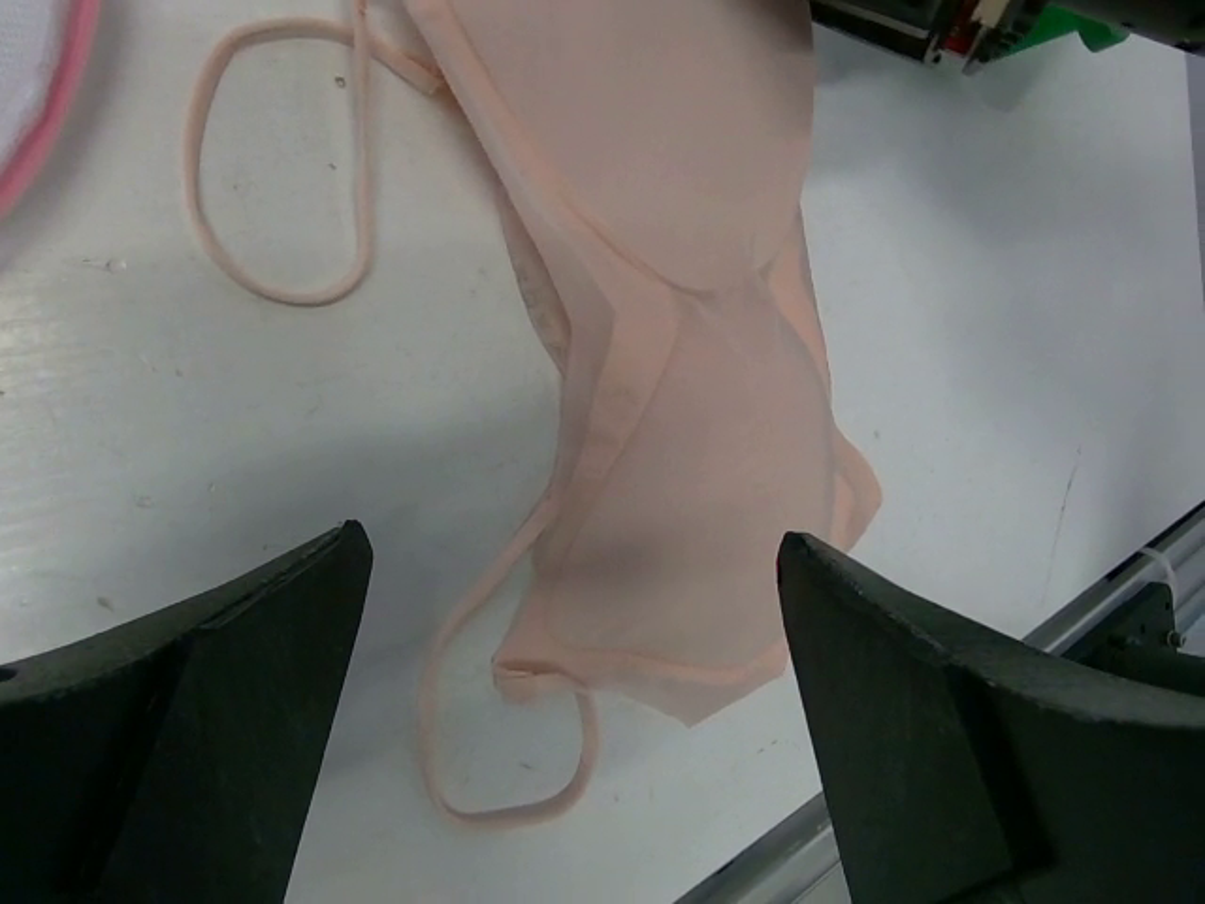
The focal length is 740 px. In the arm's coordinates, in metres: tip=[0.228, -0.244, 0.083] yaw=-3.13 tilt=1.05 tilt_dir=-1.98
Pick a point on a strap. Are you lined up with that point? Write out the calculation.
Strap: pixel (369, 48)
Where the gripper would land if lowered vertically: (430, 523)
Error right in the picture ≈ -0.023 m
Error up in the picture ≈ 0.129 m
Picture right, in the arm's axes = (cos(yaw), sin(yaw)) = (cos(-3.13), sin(-3.13)) = (-1.000, -0.012)
Picture up, in the arm's axes = (-sin(yaw), cos(yaw)) = (0.012, -1.000)
Move = error right × picture right + error up × picture up = -0.023 × (-1.000, -0.012) + 0.129 × (0.012, -1.000) = (0.025, -0.129) m
Goal = tip + move = (0.228, -0.244) + (0.025, -0.129) = (0.253, -0.373) m
Distance to move = √(0.025² + (-0.129)²) = 0.131 m
Lined up (within 0.02 m)? 0.131 ≥ 0.02, so no
